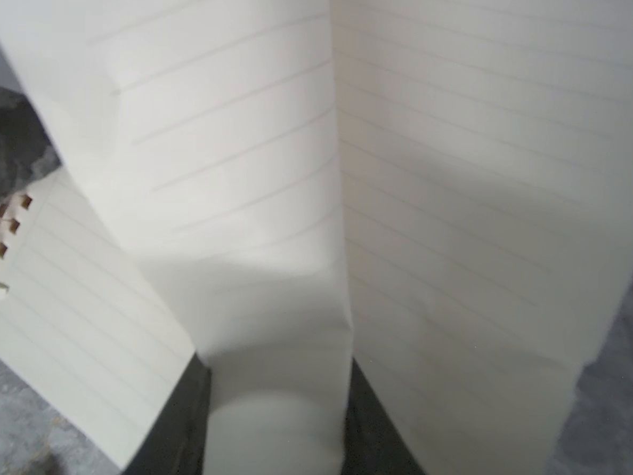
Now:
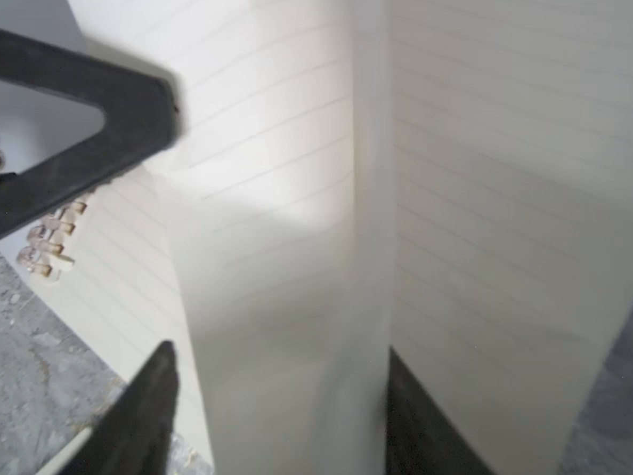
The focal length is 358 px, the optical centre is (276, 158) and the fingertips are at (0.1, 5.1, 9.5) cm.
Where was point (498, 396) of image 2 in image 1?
[469, 424]
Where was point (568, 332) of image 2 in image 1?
[540, 352]
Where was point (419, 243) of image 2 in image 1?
[381, 254]
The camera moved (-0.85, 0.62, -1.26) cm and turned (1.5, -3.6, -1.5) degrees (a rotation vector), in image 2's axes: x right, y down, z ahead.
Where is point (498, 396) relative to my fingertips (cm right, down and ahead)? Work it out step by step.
Match in image 1: (469, 424)
Lens distortion: small
Corrected for the turn = (469, 424) rotated by (-1.5, 3.6, 1.5) degrees = (496, 455)
Parallax in y = 455 - 396 = 59 px
Pixels from centre = 455 - 158 = 297 px
Depth = (focal length · move down - pixels from centre · move ahead) / parallax = (358 · 0.62 - 297 · (-1.26)) / 59 = (221.96 - (-374.22)) / 59 = 596.18 / 59 = 10.1 cm
Right of the camera ≈ 6.3 cm
Down from the camera ≈ 6.3 cm
From the fingertips = (right, down, depth) - fingertips = (6.3, 6.3, 10.1) - (0.1, 5.1, 9.5) = (6.2, 1.2, 0.6) cm
Between the fingers? no
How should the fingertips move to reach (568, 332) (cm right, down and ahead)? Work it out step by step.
Match in image 1: (540, 352)
Lens distortion: small
Corrected for the turn = (540, 352) rotated by (-1.5, 3.6, 1.5) degrees = (575, 382)
Parallax in y = 382 - 332 = 50 px
Pixels from centre = 382 - 158 = 224 px
Depth = (focal length · move down - pixels from centre · move ahead) / parallax = (358 · 0.62 - 224 · (-1.26)) / 50 = (221.96 - (-282.24)) / 50 = 504.2 / 50 = 10.1 cm
Right of the camera ≈ 8.3 cm
Down from the camera ≈ 4.6 cm
From the fingertips = (right, down, depth) - fingertips = (8.3, 4.6, 10.1) - (0.1, 5.1, 9.5) = (8.2, -0.5, 0.6) cm
Between the fingers? no
